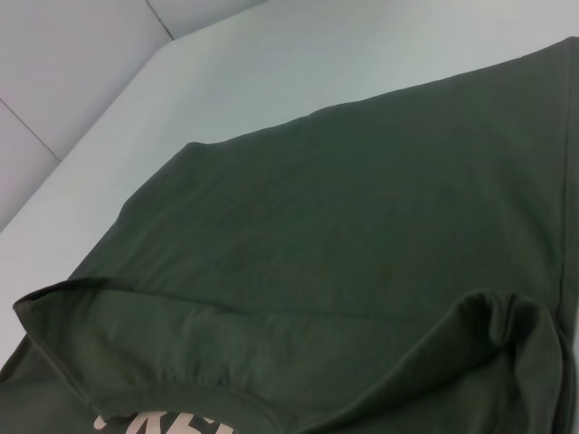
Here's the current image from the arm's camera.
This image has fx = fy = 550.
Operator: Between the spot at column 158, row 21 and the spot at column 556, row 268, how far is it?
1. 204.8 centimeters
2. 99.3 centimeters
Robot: 2
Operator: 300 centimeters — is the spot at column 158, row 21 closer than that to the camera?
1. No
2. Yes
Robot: 2
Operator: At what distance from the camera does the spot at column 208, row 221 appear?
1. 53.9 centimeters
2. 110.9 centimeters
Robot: 1
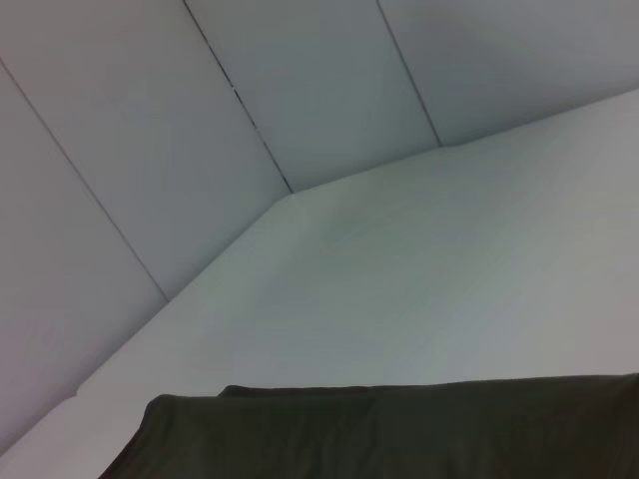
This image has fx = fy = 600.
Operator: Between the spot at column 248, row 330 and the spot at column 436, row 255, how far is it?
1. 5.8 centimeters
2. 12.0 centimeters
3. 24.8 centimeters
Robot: 3
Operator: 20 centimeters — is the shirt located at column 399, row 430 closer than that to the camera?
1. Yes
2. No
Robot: 2
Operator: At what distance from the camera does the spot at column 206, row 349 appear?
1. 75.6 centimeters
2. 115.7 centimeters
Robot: 1
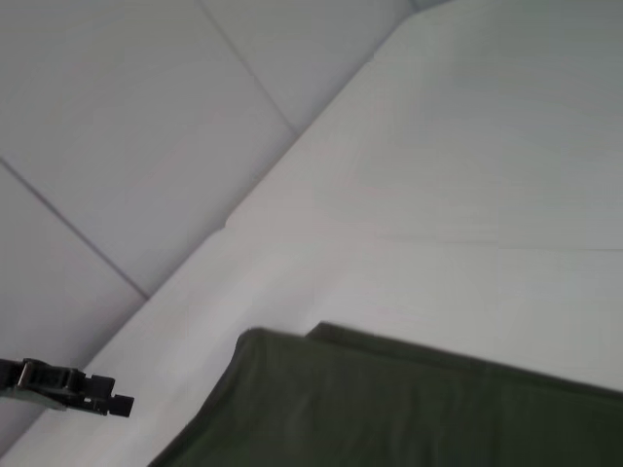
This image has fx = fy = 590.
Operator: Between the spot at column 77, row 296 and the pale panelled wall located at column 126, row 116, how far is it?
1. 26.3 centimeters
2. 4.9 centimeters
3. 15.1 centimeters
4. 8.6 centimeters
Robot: 1
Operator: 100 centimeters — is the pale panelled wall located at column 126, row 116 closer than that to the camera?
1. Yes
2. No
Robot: 1
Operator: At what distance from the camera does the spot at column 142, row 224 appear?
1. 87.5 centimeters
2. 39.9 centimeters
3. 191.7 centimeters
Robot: 1
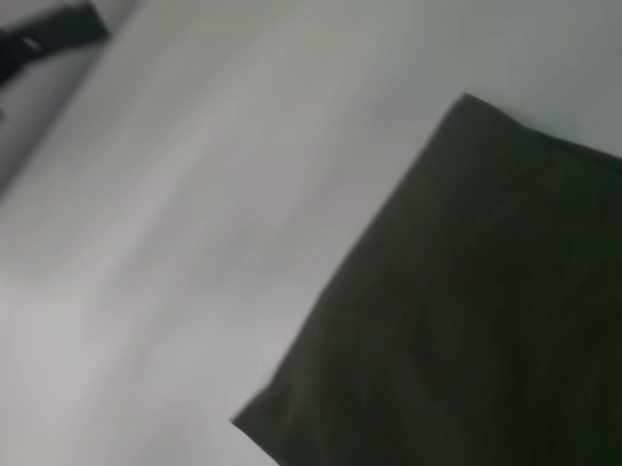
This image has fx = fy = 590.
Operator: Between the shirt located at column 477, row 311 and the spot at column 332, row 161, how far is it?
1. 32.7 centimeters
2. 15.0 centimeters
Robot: 2
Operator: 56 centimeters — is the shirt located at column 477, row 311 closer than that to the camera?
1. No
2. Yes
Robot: 2
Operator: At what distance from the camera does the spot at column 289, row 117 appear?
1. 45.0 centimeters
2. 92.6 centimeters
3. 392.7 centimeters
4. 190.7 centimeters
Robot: 1
